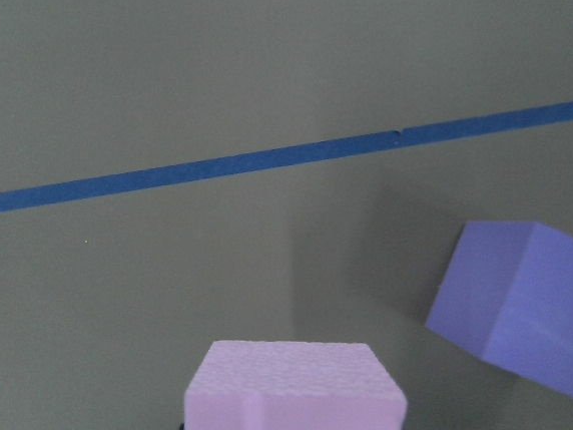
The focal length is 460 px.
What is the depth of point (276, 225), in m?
0.25
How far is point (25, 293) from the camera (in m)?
0.24
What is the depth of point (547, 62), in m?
0.26
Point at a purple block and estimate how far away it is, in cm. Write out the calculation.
Position in the image: (504, 305)
Endpoints: (499, 364), (553, 230)
Apparent size = sqrt((553 - 499)**2 + (364 - 230)**2) = 144 px
Real size ~ 5.9 cm
Depth = focal length * real size / apparent size = 460 * 5.9 / 144 = 18.8 cm
